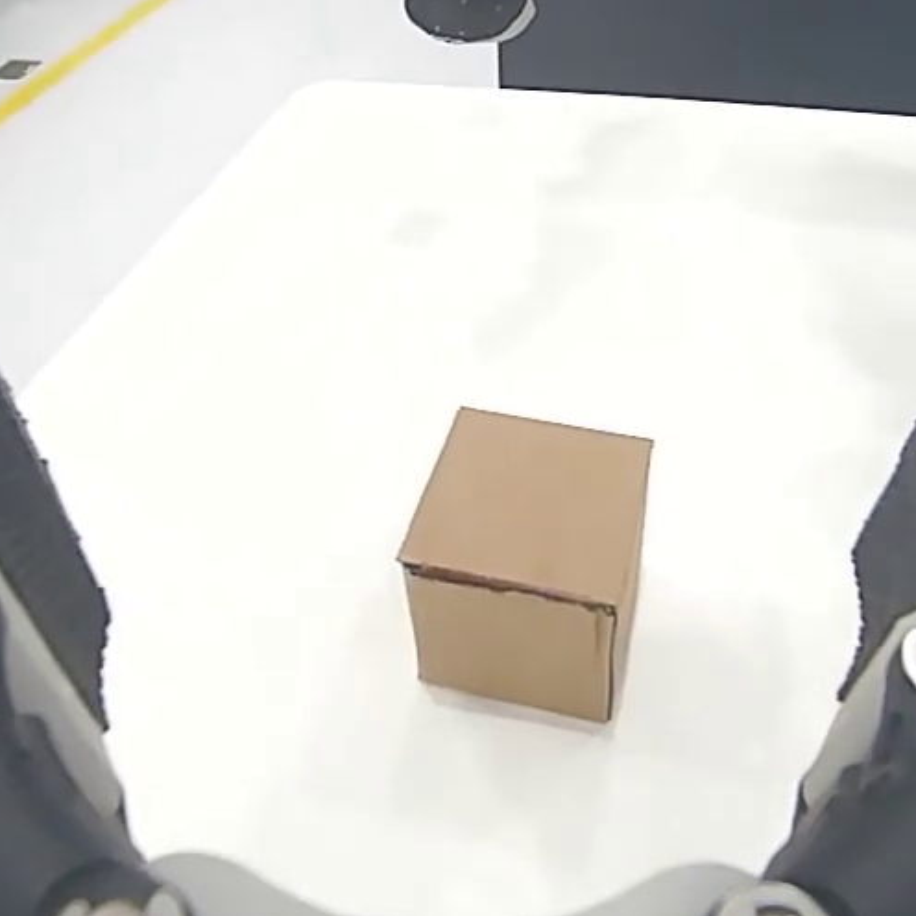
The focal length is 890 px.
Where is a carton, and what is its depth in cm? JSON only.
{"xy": [527, 554], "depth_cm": 31.4}
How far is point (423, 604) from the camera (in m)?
0.331
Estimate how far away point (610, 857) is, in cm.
31.3
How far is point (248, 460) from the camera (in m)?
0.473
